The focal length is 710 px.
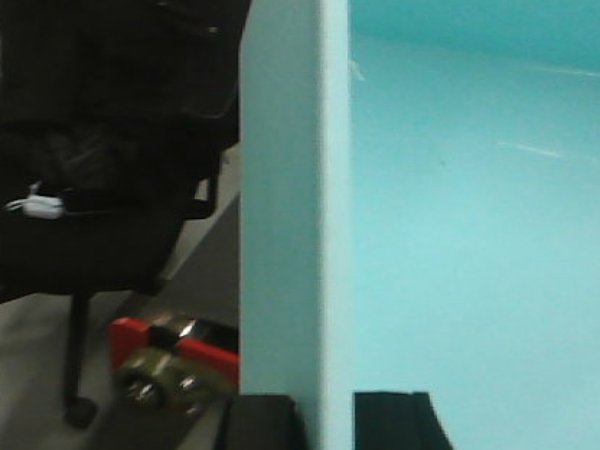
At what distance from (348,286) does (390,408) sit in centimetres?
1.8

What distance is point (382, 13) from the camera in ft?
0.784

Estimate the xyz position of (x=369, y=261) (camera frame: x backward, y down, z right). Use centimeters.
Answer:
(-21.8, 1.1, 2.2)

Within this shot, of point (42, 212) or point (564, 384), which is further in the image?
point (42, 212)

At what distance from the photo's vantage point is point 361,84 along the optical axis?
0.252 metres

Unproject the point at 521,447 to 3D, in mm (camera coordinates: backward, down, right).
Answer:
(-199, 62, 62)

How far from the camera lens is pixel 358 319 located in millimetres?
208

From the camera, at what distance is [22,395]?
1.571 m

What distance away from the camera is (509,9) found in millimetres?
235

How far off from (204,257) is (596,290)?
0.524 meters

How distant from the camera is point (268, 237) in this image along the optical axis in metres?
0.148

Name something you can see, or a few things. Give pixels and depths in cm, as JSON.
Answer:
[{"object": "large pale turquoise plastic bin", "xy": [556, 283], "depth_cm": 22.0}]

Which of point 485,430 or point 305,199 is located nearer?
point 305,199

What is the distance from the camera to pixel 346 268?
0.328 ft

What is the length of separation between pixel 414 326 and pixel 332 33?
0.117 meters

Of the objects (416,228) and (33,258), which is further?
(33,258)

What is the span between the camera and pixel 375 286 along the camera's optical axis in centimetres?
21.4

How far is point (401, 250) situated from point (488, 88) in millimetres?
70
